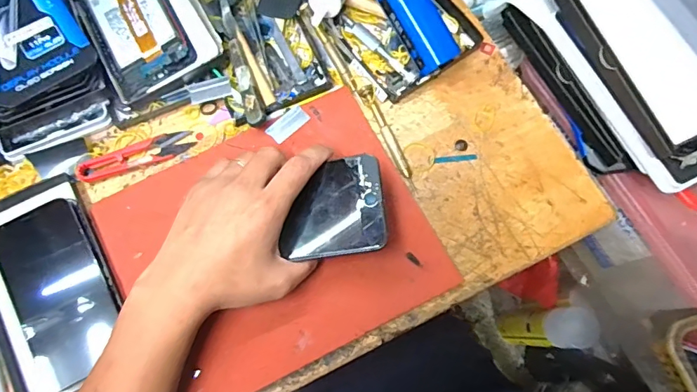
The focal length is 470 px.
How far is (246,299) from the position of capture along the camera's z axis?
1.082 ft

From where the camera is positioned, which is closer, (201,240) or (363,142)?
(201,240)

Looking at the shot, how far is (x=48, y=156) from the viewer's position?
0.391 meters

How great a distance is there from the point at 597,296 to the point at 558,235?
0.223 meters

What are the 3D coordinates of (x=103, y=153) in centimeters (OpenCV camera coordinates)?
(-22.1, -3.8, 40.4)

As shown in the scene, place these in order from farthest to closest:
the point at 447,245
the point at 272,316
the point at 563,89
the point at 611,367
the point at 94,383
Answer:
the point at 611,367, the point at 563,89, the point at 447,245, the point at 272,316, the point at 94,383

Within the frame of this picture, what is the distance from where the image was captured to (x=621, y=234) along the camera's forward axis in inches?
19.90

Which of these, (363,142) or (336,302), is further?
(363,142)

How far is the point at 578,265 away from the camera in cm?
58.7

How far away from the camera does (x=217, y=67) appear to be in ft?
1.394

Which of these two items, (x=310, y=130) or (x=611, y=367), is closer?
(x=310, y=130)

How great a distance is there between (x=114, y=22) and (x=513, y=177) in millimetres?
379

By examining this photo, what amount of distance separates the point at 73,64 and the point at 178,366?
263 mm

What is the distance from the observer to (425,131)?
437 mm

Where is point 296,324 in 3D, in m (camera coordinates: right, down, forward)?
(-0.042, 0.103, 0.366)

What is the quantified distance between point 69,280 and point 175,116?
0.406 meters

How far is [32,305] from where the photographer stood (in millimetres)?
624

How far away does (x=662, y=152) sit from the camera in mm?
391

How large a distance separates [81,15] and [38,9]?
38mm

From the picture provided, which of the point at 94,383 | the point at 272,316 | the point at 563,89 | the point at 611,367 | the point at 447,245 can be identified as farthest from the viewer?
the point at 611,367

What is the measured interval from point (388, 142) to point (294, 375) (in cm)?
21.5

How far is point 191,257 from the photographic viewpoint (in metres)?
0.318

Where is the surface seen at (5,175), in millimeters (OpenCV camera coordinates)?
(-304, -18, 388)
